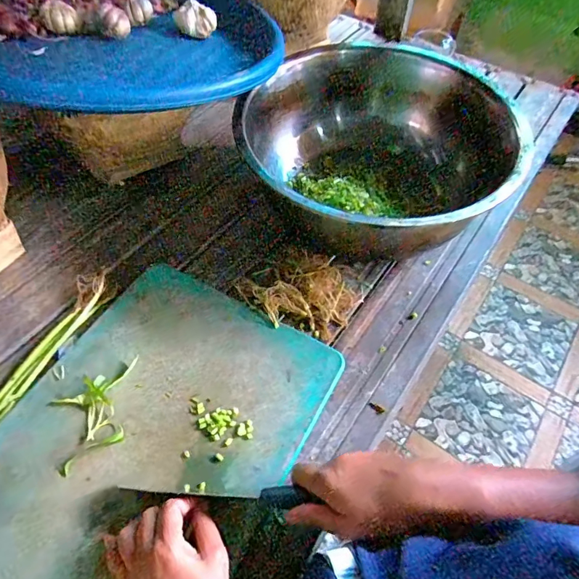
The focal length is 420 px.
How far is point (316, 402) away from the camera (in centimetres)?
48.3

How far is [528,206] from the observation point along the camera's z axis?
197.2cm

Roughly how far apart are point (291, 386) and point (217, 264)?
21.5 centimetres

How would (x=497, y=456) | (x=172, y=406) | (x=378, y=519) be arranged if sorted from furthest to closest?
(x=497, y=456), (x=172, y=406), (x=378, y=519)

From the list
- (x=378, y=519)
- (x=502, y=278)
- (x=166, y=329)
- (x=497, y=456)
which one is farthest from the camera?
(x=502, y=278)

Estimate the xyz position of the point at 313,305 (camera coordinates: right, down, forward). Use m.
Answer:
(0.032, 0.021, 0.551)

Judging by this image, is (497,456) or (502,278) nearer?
(497,456)

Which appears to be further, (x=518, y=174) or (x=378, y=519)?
(x=518, y=174)

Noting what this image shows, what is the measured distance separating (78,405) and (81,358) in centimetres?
5.9

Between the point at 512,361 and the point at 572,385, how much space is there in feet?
0.764

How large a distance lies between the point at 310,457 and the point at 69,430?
0.264 metres

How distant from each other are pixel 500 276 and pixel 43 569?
181.1cm

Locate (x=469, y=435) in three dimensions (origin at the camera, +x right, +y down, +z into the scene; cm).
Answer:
(60.1, 49.0, 141.8)

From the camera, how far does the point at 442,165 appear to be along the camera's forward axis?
0.655m

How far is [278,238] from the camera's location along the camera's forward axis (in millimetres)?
618

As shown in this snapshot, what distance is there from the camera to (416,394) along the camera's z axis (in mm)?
1481

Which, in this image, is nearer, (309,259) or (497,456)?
(309,259)

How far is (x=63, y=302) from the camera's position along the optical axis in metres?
0.580

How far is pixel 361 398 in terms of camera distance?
49.6 centimetres

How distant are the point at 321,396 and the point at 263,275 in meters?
0.191

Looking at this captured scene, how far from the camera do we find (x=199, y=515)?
1.303 feet

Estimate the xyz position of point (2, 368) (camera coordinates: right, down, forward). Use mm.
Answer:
(-353, 97, 521)

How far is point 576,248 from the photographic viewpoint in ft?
6.263
